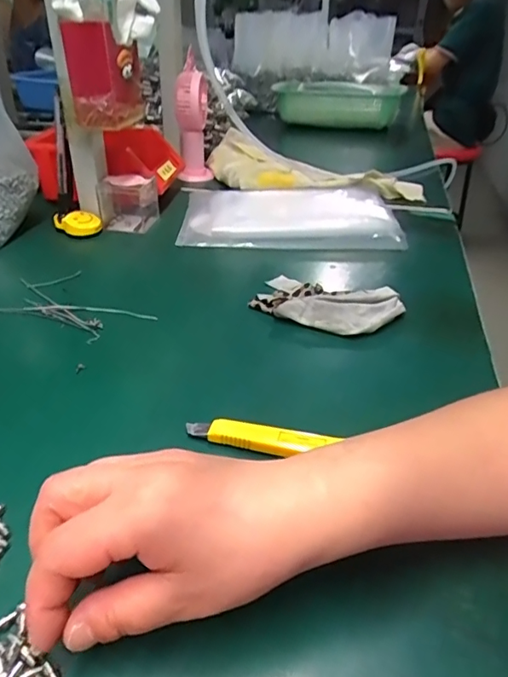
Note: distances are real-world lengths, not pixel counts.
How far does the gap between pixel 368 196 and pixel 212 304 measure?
280mm

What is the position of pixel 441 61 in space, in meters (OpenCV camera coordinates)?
(0.825, -1.214, 2.243)

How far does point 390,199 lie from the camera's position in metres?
0.73

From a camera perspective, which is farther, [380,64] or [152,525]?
[380,64]

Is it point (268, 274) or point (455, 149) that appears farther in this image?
point (455, 149)

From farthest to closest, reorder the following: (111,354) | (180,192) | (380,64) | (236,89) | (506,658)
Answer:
1. (380,64)
2. (236,89)
3. (180,192)
4. (111,354)
5. (506,658)

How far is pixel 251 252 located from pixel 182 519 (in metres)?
0.40

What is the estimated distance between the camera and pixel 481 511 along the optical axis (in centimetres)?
25.2

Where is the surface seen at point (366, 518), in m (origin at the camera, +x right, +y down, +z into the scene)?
(0.050, 0.079, 0.225)

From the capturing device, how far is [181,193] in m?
0.76

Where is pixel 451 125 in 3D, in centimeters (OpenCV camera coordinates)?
(92.1, -99.2, 238.5)

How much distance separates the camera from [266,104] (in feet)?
4.67

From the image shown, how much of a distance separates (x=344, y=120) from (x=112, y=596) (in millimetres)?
1218

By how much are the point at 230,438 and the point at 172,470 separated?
0.374ft

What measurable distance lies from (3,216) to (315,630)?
0.54m

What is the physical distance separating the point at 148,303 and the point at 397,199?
0.39 metres

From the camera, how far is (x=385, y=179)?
2.384 ft

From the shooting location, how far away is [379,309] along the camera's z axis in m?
0.45

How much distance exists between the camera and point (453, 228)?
641 mm

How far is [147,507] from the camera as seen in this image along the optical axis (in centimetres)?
20.2

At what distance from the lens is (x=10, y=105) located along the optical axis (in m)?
0.93

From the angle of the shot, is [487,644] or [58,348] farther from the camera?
[58,348]

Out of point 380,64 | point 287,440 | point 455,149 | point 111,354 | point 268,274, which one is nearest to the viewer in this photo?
point 287,440
